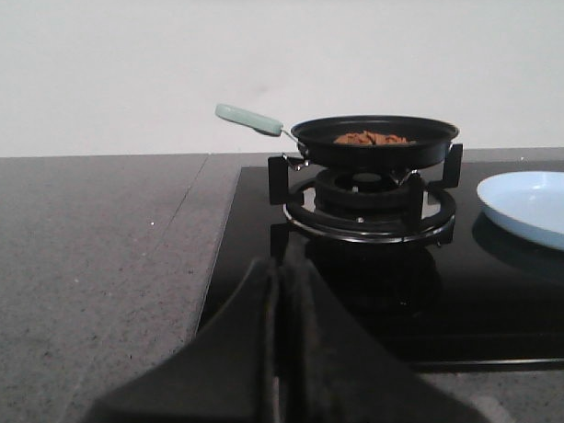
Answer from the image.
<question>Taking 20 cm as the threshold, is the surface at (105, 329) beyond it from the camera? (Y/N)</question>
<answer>Y</answer>
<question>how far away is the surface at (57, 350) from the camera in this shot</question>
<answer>Approx. 29.1 cm</answer>
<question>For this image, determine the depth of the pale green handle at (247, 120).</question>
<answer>Approx. 40.5 cm</answer>
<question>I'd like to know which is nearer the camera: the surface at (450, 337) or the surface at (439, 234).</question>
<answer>The surface at (450, 337)</answer>
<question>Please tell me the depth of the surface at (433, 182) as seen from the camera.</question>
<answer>Approx. 51.5 cm</answer>
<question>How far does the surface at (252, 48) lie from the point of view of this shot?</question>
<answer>Approx. 67.7 cm</answer>
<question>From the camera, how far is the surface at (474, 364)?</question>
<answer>Approx. 26.6 cm</answer>
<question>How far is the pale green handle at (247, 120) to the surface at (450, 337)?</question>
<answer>Approx. 24.2 cm</answer>
